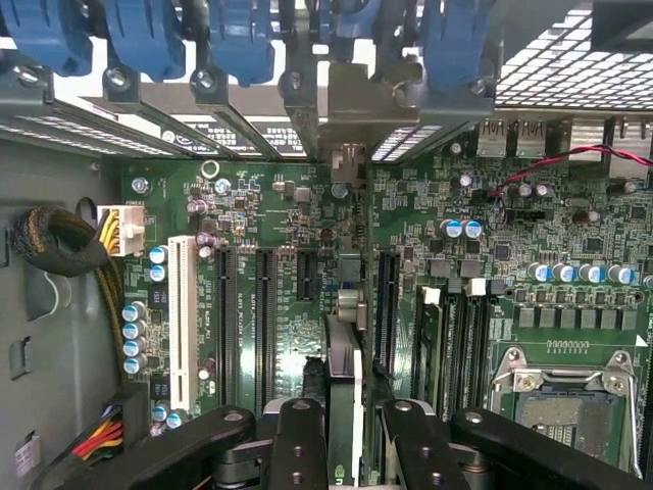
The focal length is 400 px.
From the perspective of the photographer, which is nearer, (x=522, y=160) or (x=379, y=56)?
(x=379, y=56)

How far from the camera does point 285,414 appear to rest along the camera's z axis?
0.328ft

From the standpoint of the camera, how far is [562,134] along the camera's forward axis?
0.176 m

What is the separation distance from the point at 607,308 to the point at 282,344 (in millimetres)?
168

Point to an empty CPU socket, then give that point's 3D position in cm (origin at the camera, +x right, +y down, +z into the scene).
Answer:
[567,404], at (12.7, 8.1, 20.9)

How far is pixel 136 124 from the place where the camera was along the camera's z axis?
124mm

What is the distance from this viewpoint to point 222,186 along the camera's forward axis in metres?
0.202

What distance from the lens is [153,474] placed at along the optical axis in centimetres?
7.7

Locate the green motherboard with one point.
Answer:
[274, 204]

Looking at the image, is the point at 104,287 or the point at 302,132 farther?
the point at 104,287

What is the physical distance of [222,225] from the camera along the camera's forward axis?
20.4 centimetres

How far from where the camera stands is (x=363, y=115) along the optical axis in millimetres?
92

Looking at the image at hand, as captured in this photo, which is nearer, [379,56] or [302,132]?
[379,56]

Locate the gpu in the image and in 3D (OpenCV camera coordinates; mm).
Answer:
(343, 356), at (6, 38, 141)

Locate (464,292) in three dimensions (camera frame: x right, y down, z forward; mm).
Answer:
(68, 21, 197)

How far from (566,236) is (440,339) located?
0.083 m

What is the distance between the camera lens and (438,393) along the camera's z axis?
0.209m

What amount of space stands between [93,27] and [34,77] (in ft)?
0.063

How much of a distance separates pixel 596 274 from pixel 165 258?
0.214 meters

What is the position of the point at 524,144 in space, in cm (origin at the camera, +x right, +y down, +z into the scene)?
(9.1, -4.8, 18.3)
